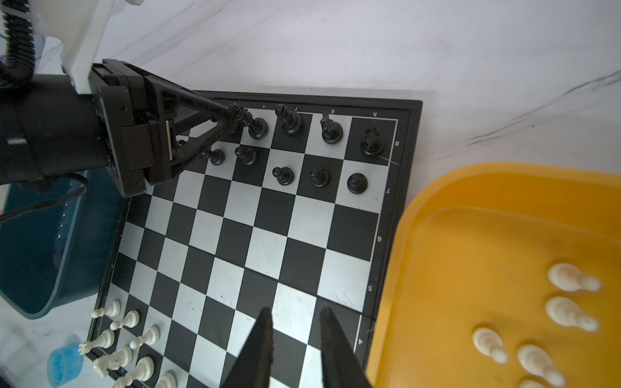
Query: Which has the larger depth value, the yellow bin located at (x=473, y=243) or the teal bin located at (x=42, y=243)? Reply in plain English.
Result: Of the yellow bin located at (x=473, y=243) and the teal bin located at (x=42, y=243), the one farther from the camera is the teal bin.
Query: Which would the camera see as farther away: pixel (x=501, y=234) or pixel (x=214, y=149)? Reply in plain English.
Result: Of pixel (x=501, y=234) and pixel (x=214, y=149), the one with the larger depth is pixel (x=214, y=149).
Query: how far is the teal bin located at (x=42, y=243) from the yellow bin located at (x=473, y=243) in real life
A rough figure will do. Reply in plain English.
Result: Taking depth into account, the yellow bin located at (x=473, y=243) and the teal bin located at (x=42, y=243) are 536 mm apart.
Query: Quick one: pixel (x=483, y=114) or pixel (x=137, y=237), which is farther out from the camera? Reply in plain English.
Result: Seen from the camera, of pixel (x=137, y=237) and pixel (x=483, y=114) the further one is pixel (x=137, y=237).
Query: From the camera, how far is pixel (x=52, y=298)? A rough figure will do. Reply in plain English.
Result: Looking through the camera, pixel (x=52, y=298) is about 227 mm away.
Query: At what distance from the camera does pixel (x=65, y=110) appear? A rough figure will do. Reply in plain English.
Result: The depth of pixel (x=65, y=110) is 121 mm.
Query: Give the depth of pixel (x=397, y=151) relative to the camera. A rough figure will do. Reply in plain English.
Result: Pixel (x=397, y=151) sits 186 mm from the camera.
